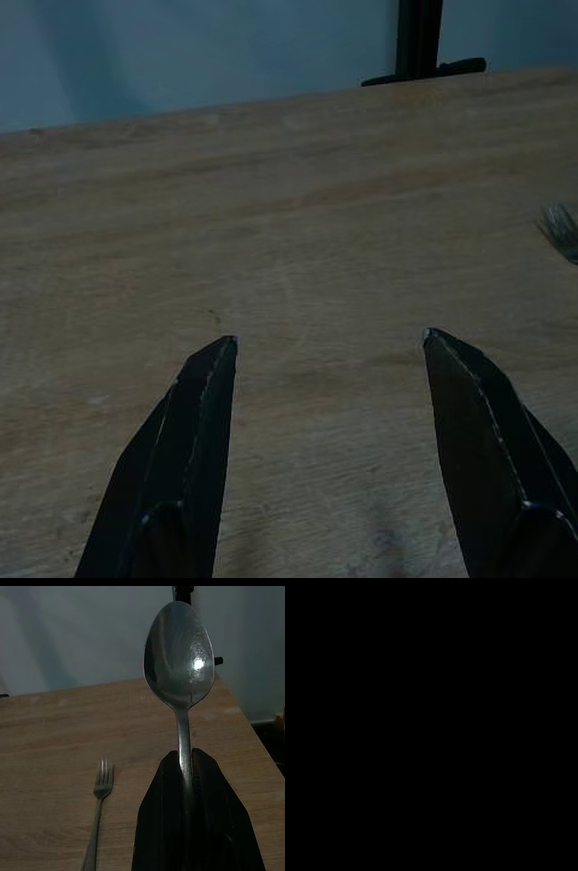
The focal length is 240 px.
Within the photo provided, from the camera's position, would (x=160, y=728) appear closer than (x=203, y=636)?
No

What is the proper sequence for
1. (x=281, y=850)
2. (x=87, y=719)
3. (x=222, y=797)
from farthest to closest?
(x=87, y=719) → (x=281, y=850) → (x=222, y=797)

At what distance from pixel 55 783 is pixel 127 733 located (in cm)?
13.0

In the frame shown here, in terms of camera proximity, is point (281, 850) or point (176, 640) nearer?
point (176, 640)

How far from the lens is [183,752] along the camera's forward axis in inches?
3.81

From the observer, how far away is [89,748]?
14.71 inches

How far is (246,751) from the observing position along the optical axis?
0.298m

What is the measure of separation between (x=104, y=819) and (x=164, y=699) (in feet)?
0.591

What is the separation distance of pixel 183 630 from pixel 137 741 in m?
0.252

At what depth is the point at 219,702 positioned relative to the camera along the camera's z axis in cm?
41.2

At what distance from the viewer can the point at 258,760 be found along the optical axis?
0.279 m

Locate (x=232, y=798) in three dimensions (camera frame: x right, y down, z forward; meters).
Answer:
(0.029, 0.022, 0.075)

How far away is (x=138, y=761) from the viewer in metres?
0.322

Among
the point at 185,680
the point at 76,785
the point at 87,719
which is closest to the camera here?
the point at 185,680

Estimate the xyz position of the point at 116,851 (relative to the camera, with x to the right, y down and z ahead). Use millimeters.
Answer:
(-24, 113, 222)

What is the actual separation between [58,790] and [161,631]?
25.2 centimetres

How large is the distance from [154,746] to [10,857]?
205 mm

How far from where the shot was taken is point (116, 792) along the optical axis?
0.283m

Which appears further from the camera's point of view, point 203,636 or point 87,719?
point 87,719

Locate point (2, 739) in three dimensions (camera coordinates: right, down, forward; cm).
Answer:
(-25.4, 2.0, 44.8)

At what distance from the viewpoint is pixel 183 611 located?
4.97 inches

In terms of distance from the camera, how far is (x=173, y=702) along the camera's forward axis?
0.120 m

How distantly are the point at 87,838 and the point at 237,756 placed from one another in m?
0.196
